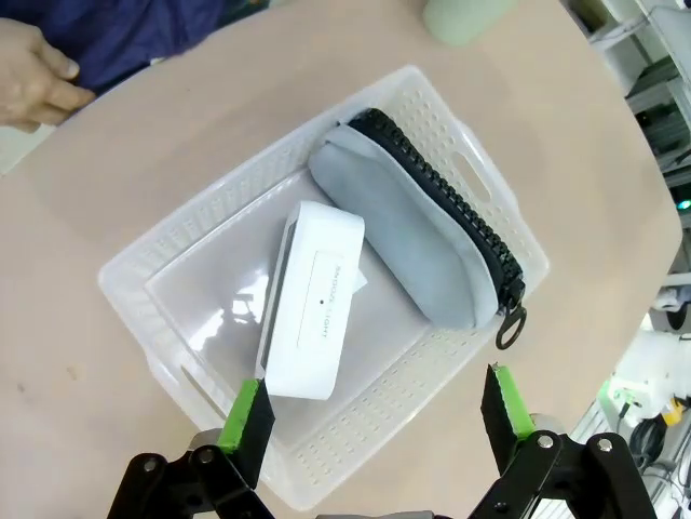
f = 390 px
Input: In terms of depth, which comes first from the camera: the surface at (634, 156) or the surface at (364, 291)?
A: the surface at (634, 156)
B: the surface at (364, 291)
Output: B
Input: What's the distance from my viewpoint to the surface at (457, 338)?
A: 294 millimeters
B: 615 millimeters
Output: A
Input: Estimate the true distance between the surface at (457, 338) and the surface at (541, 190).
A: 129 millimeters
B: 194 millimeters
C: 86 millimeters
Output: B
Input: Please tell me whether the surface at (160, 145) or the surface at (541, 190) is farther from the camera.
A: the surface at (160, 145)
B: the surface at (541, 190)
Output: B
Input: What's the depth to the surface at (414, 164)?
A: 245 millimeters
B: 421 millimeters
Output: A
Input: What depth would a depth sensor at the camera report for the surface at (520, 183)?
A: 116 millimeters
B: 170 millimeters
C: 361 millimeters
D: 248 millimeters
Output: C
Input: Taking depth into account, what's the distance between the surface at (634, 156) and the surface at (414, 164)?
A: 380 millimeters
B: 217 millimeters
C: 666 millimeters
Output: A
